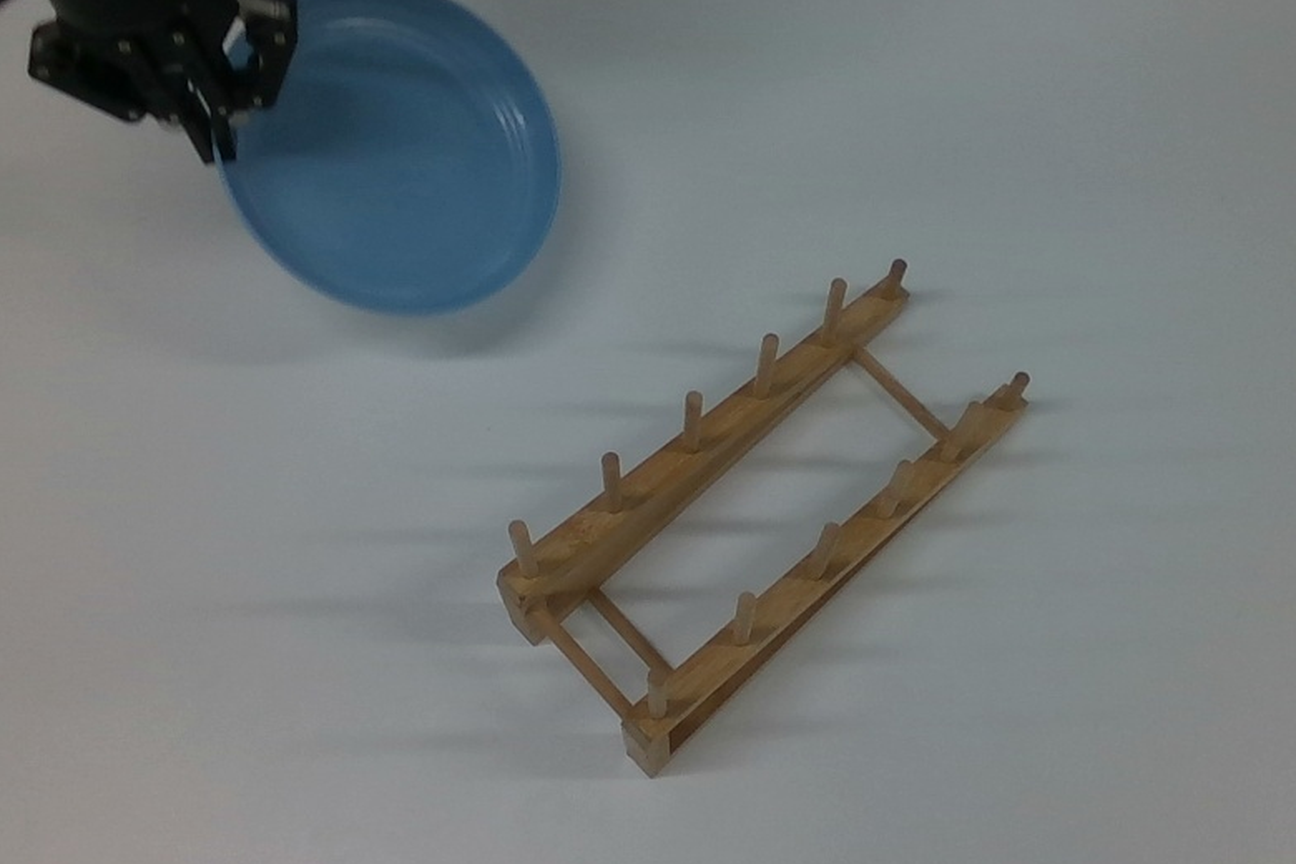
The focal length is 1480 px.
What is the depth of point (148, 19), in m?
0.66
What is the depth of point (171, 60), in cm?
71.5
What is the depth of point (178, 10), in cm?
66.4
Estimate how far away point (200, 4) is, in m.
0.69
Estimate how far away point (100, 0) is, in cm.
64.3
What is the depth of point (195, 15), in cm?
69.3
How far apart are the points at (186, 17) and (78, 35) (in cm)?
5.1
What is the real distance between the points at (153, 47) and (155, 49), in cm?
0.2
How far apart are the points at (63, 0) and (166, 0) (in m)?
0.04
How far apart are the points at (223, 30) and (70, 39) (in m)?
0.07
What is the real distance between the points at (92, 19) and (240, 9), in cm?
7.1
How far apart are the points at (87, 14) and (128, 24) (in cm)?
1.7
